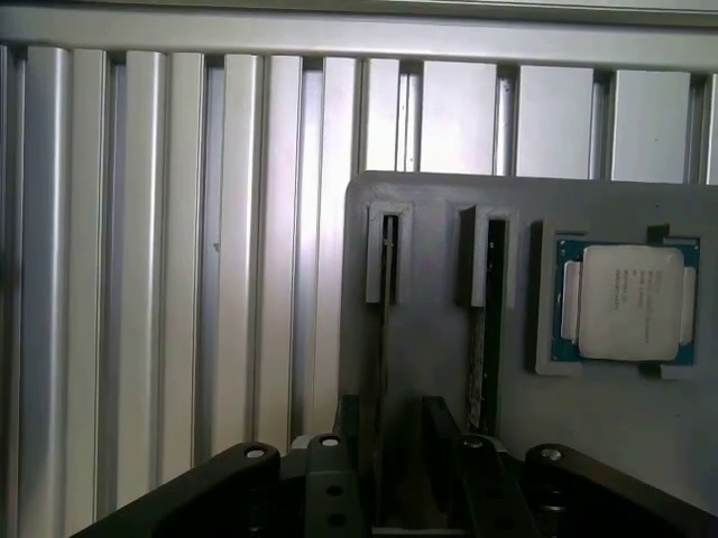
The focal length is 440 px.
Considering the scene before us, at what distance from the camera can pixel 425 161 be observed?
178mm

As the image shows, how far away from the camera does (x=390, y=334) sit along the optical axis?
17.4 cm

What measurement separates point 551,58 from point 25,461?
272 millimetres

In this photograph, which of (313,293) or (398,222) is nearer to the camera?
(398,222)

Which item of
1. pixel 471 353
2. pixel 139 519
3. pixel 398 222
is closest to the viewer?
pixel 139 519

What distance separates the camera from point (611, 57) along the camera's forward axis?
0.178 meters

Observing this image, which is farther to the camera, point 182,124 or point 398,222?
point 182,124

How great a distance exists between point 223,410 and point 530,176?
0.157 m

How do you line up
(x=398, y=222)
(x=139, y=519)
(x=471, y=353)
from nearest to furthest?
(x=139, y=519) < (x=398, y=222) < (x=471, y=353)

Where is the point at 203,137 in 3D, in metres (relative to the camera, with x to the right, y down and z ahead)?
(-0.063, -0.056, 0.179)

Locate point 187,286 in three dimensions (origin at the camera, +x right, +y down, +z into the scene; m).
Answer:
(-0.069, 0.005, 0.180)

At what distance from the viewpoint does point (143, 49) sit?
17.8 cm

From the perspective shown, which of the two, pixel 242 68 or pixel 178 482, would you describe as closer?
pixel 178 482

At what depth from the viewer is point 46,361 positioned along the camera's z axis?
17.9 centimetres

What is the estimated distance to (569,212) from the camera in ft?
0.565

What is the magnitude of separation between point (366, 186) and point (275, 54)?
0.066m

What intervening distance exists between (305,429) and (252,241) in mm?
80

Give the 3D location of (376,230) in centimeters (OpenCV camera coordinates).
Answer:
(0.6, -1.5, 15.1)

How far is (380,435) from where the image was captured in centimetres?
16.9

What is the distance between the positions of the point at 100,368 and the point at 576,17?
242mm

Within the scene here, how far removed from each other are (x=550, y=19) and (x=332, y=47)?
0.091m

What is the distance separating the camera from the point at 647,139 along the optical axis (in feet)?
0.585

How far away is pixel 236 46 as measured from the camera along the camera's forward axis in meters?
0.177
